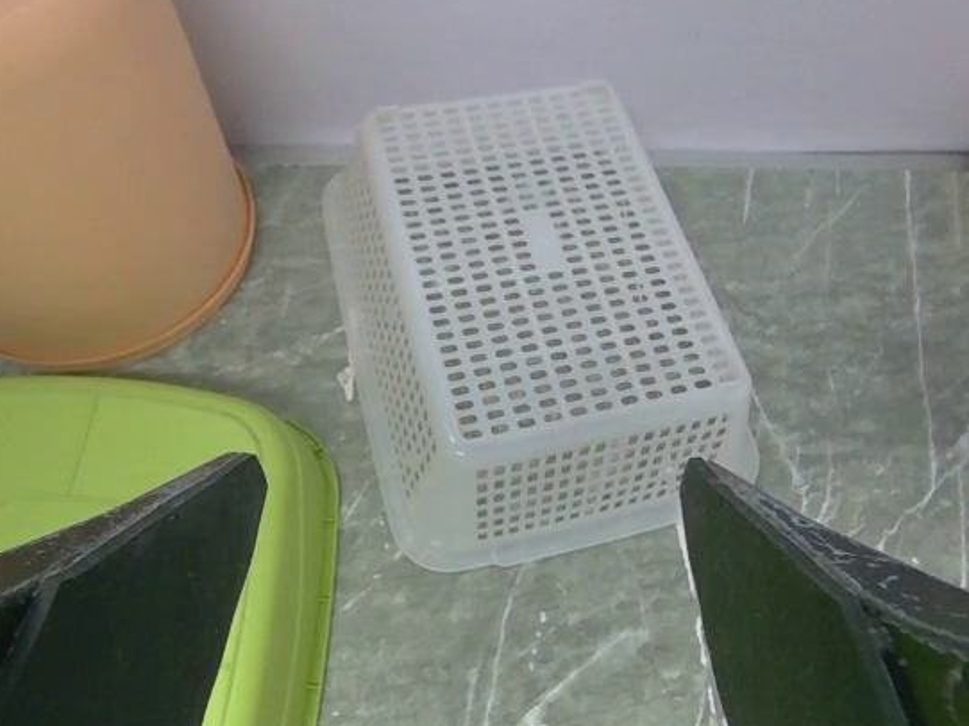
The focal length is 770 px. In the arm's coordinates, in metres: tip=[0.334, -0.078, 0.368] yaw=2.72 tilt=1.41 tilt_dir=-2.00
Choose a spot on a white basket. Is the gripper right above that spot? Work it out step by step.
White basket: at (551, 379)
Going straight down, the gripper lands at: (443, 709)
Error right in the picture ≈ 0.055 m
Error up in the picture ≈ 0.169 m
Picture right, in the arm's axes = (cos(yaw), sin(yaw)) = (cos(2.72), sin(2.72)) = (-0.912, 0.409)
Picture up, in the arm's axes = (-sin(yaw), cos(yaw)) = (-0.409, -0.912)
Move = error right × picture right + error up × picture up = 0.055 × (-0.912, 0.409) + 0.169 × (-0.409, -0.912) = (-0.119, -0.132) m
Target = tip + move = (0.334, -0.078) + (-0.119, -0.132) = (0.215, -0.210) m
Distance to move = √((-0.119)² + (-0.132)²) = 0.178 m
Lined up (within 0.02 m)? 0.178 ≥ 0.02, so no
